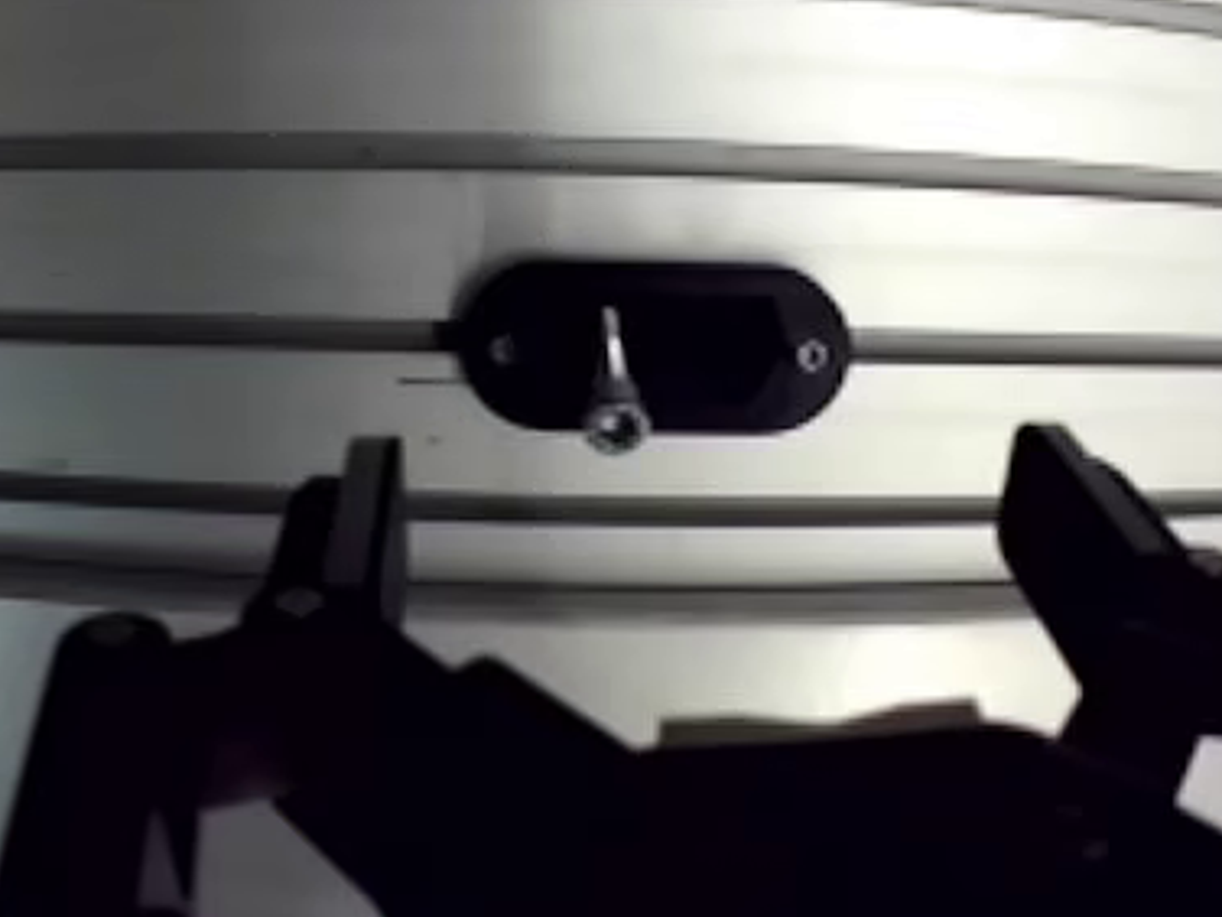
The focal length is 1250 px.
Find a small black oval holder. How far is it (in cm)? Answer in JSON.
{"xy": [729, 346], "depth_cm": 31.7}
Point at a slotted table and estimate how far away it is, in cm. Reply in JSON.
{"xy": [745, 60], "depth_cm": 31.7}
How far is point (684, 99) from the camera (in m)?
0.320
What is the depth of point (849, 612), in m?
0.350
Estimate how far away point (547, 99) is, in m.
0.320
